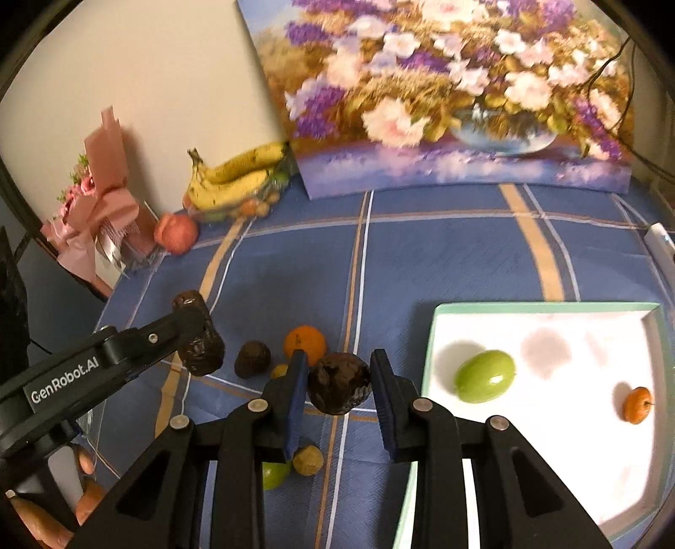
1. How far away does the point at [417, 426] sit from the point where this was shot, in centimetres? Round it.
approx. 7 centimetres
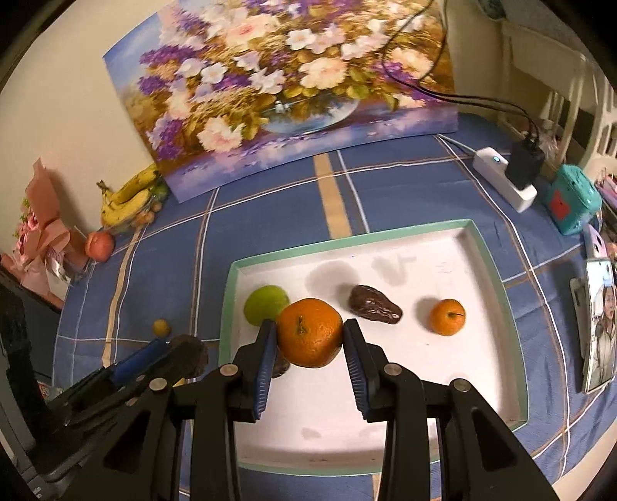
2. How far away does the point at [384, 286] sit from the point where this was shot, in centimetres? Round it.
approx. 24 centimetres
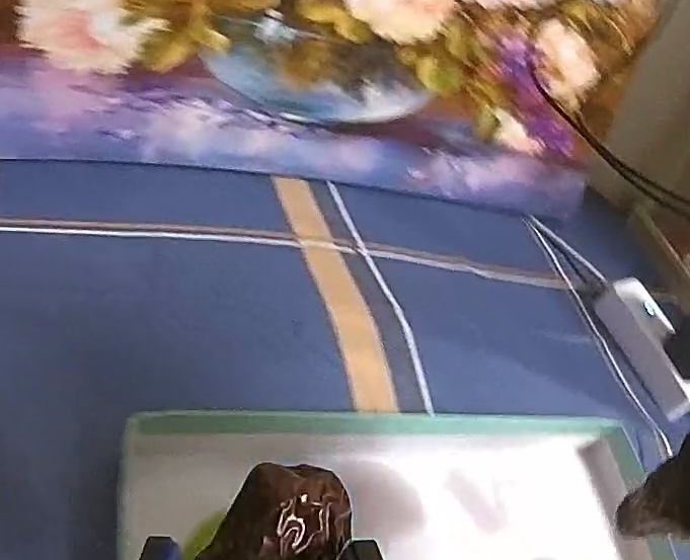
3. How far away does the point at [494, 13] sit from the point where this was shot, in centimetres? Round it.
approx. 42 centimetres
